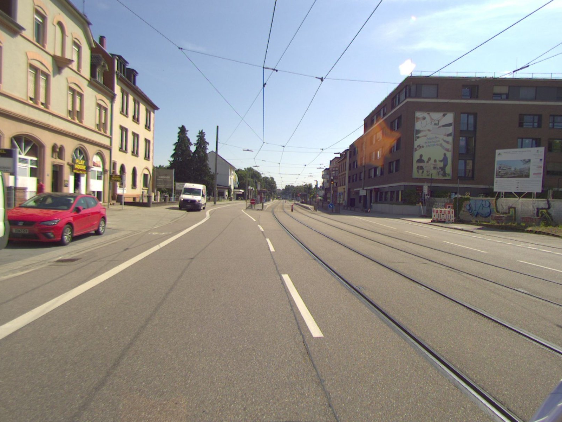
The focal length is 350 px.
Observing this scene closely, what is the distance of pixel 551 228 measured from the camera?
1923 cm

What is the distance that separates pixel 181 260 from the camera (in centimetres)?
811

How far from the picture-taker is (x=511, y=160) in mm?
24724

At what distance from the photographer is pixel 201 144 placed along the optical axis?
79.9 m

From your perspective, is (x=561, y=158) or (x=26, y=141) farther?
(x=561, y=158)

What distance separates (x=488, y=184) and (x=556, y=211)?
21901 mm

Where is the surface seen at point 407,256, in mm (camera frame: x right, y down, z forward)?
(3409, 1168, 9286)

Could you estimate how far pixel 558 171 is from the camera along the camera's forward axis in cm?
4319

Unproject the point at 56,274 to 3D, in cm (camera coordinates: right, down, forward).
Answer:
(-418, 113, 664)

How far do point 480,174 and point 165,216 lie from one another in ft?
130

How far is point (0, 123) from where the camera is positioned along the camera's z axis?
58.8ft

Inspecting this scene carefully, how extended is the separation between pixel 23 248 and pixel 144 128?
33088 mm

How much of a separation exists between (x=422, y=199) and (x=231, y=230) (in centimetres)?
3409

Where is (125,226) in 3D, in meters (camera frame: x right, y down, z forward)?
(-6.78, 0.66, 15.45)

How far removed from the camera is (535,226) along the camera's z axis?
20539mm

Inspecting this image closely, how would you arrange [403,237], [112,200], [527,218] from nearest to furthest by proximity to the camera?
[403,237]
[527,218]
[112,200]

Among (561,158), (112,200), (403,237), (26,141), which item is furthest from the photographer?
(561,158)

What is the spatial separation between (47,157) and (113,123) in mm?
10246

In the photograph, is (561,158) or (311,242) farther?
(561,158)

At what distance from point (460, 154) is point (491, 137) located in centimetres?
446

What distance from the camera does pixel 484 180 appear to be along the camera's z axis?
4381cm

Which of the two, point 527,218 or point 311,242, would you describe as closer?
point 311,242

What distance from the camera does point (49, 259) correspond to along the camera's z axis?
8.23 metres
